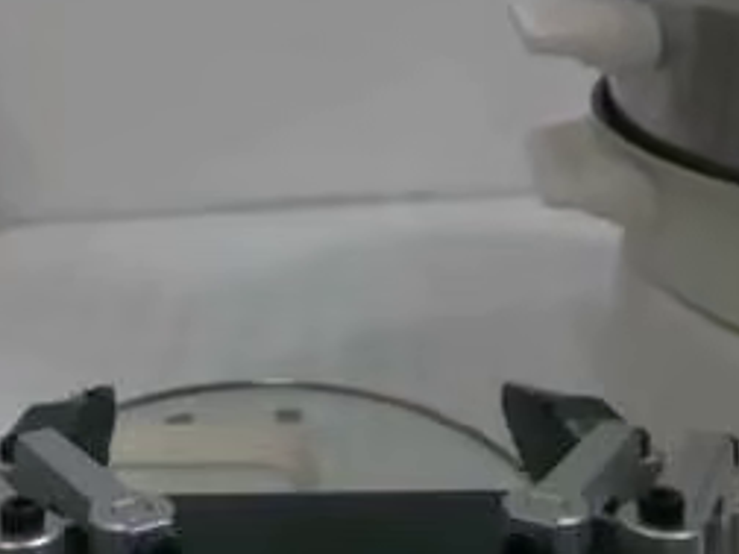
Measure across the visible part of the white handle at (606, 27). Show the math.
Actual size ≈ 4.9 cm
Edge pixels: (517, 27), (658, 27)
Apparent size = 658 − 517 = 141 px
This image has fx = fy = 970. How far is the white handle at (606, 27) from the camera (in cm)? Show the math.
Depth = focal length × actual size / apparent size = 970 × 4.9 / 141 = 33.7 cm
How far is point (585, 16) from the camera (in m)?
0.35
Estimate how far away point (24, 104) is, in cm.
72.8
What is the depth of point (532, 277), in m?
0.58
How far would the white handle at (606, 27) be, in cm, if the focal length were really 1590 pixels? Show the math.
Depth = focal length × actual size / apparent size = 1590 × 4.9 / 141 = 55.3 cm
